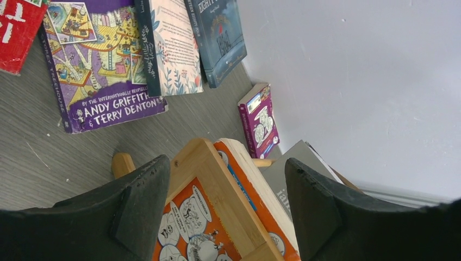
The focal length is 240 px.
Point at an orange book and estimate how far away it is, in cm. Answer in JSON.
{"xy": [266, 206], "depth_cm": 20.5}
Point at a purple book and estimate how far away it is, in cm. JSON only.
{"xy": [88, 32], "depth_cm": 25.6}
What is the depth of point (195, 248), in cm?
24.0
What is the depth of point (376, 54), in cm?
47.5
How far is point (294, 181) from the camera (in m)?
0.123
